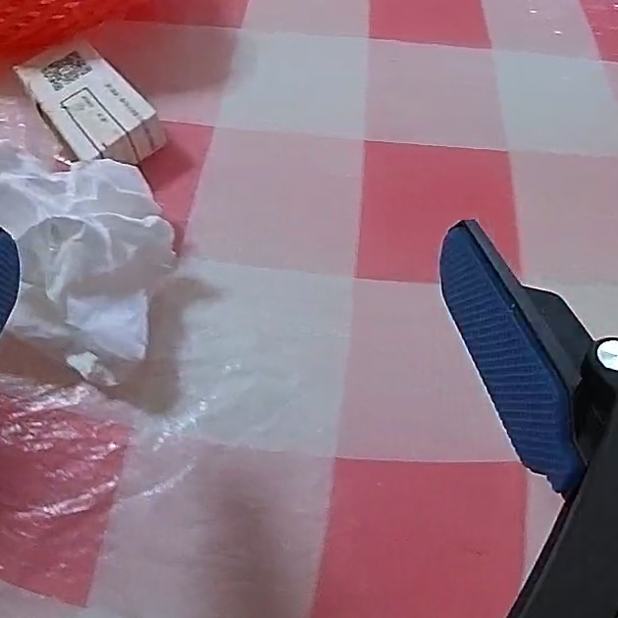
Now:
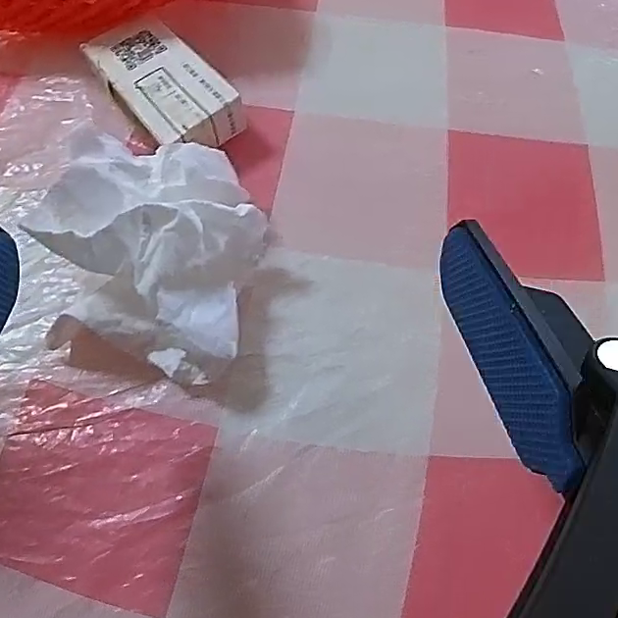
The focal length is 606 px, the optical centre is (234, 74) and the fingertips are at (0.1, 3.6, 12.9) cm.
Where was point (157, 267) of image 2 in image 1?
[65, 275]
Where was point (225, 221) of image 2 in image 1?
[133, 232]
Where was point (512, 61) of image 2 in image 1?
[436, 70]
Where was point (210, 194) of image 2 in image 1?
[120, 207]
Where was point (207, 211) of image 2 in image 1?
[115, 223]
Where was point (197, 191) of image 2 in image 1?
[108, 205]
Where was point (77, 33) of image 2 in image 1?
[12, 55]
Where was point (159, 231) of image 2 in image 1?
[67, 241]
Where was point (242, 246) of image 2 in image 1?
[151, 255]
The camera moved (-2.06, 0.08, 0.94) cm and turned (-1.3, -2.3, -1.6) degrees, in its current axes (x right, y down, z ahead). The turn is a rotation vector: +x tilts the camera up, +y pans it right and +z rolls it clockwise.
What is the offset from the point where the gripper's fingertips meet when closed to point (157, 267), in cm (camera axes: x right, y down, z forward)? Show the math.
Match in image 1: (65, 275)
Lens distortion: too large to triangulate
Depth by eye: about 14.3 cm
Right of the camera: about -1.9 cm
Down from the camera: about 4.7 cm
Offset = (right, down, depth) - fingertips = (-1.9, 4.7, 14.3) - (0.1, 3.6, 12.9) = (-2.0, 1.1, 1.4) cm
Between the fingers? maybe
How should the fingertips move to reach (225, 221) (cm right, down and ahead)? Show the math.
Match in image 1: (133, 232)
Lens distortion: small
Corrected for the turn = (133, 232) rotated by (1.3, 2.3, 1.6) degrees = (154, 214)
Shift in x = 154 - 225 = -71 px
Pixels from centre = 154 - 234 = -80 px
Depth = (focal length * move right - pixels from centre * move ahead) / shift = (606 * (-2.06) - (-80) * 0.94) / (-71) = (-1248.36 - (-75.2)) / (-71) = -1173.16 / (-71) = 16.5 cm
Right of the camera = (x - centre x) * depth / focal length = (225 - 234) * 16.5 / 606 = -0.2 cm
Down from the camera = (y - centre y) * depth / focal length = (221 - 74) * 16.5 / 606 = 4.0 cm
Offset = (right, down, depth) - fingertips = (-0.2, 4.0, 16.5) - (0.1, 3.6, 12.9) = (-0.3, 0.4, 3.6) cm
Between the fingers? no
